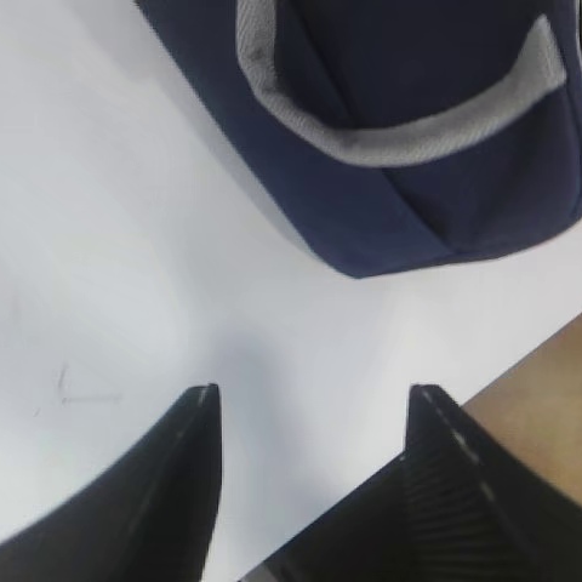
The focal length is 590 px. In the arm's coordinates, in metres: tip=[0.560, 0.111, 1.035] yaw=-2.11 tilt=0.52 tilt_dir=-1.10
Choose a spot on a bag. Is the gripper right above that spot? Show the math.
Bag: at (434, 132)
Spot straight below the gripper: (189, 356)
Gap right in the image ≈ 0.069 m
Gap up in the image ≈ 0.093 m
Image right, in the arm's axes = (cos(yaw), sin(yaw)) = (cos(-2.11), sin(-2.11)) = (-0.513, -0.858)
Image up, in the arm's axes = (-sin(yaw), cos(yaw)) = (0.858, -0.513)
Move = gap right * image right + gap up * image up = 0.069 * (-0.513, -0.858) + 0.093 * (0.858, -0.513) = (0.044, -0.107) m
New position = tip + move = (0.560, 0.111) + (0.044, -0.107) = (0.604, 0.004) m
Length of the move = sqrt(0.044^2 + (-0.107)^2) = 0.116 m
Lined up (within 0.02 m)? 0.116 >= 0.02, so no
